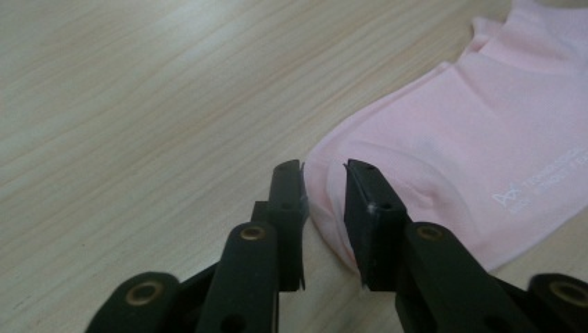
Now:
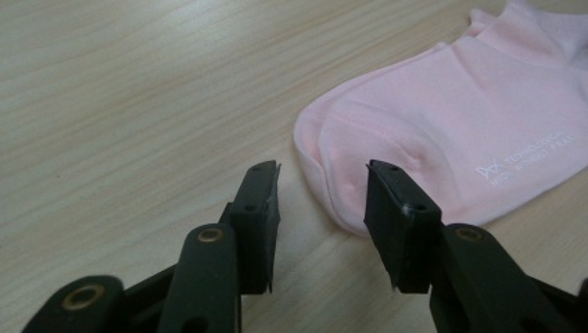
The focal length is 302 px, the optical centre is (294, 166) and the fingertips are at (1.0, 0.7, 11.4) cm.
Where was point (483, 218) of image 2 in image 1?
[504, 255]
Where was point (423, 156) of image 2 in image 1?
[435, 193]
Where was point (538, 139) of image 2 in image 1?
[556, 157]
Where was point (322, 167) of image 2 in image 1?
[333, 214]
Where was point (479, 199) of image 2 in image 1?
[498, 231]
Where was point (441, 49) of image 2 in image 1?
[445, 69]
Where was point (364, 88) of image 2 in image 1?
[367, 124]
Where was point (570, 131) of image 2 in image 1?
out of view
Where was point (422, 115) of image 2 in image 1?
[430, 145]
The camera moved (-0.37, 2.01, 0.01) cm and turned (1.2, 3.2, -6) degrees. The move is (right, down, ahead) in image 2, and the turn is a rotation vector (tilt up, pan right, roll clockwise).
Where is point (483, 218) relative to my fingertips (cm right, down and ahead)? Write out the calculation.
Match in image 1: (504, 255)
Lens distortion: small
Corrected for the turn = (504, 255) rotated by (-1.2, -3.2, 6) degrees = (471, 279)
Disparity in y = 279 - 218 = 61 px
Pixels from centre = 279 - 166 = 113 px
Depth = (focal length * move down - pixels from centre * move ahead) / disparity = (302 * 2.01 - 113 * 0.01) / 61 = (607.02 - 1.13) / 61 = 605.89 / 61 = 9.9 cm
Right of the camera = (x - centre x) * depth / focal length = (483 - 294) * 9.9 / 302 = 6.2 cm
Down from the camera = (y - centre y) * depth / focal length = (218 - 166) * 9.9 / 302 = 1.7 cm
Offset = (right, down, depth) - fingertips = (6.2, 1.7, 9.9) - (1.0, 0.7, 11.4) = (5.2, 1.0, -1.5) cm
Between the fingers? no
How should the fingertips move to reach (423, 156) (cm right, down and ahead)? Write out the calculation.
Match in image 1: (435, 193)
Lens distortion: small
Corrected for the turn = (435, 193) rotated by (-1.2, -3.2, 6) degrees = (412, 212)
Disparity in y = 212 - 156 = 56 px
Pixels from centre = 212 - 166 = 46 px
Depth = (focal length * move down - pixels from centre * move ahead) / disparity = (302 * 2.01 - 46 * 0.01) / 56 = (607.02 - 0.46) / 56 = 606.56 / 56 = 10.8 cm
Right of the camera = (x - centre x) * depth / focal length = (423 - 294) * 10.8 / 302 = 4.6 cm
Down from the camera = (y - centre y) * depth / focal length = (156 - 166) * 10.8 / 302 = -0.4 cm
Offset = (right, down, depth) - fingertips = (4.6, -0.4, 10.8) - (1.0, 0.7, 11.4) = (3.6, -1.1, -0.6) cm
Between the fingers? maybe
